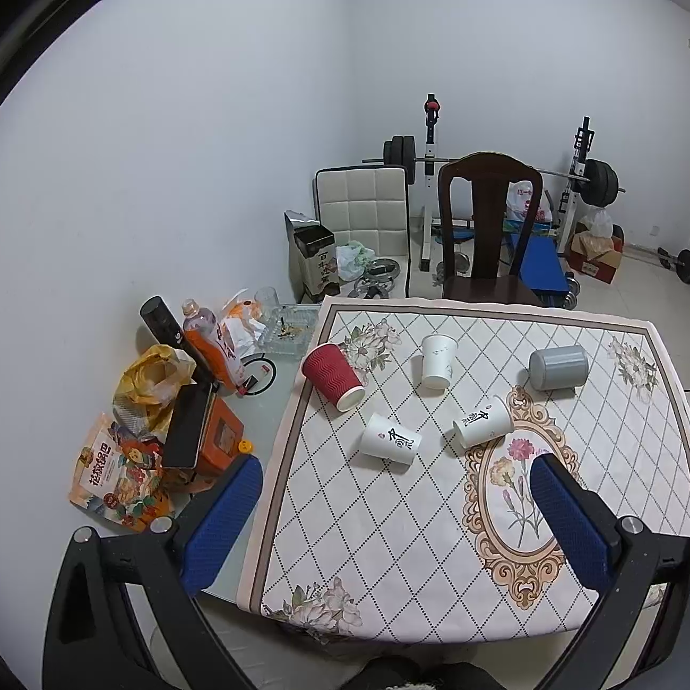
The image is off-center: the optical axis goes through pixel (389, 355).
Question: Estimate the camera-relative 3D coordinates of the clutter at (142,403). Units: cm. Axes: x right, y up, z backward.
Answer: (-42.2, -7.3, -42.5)

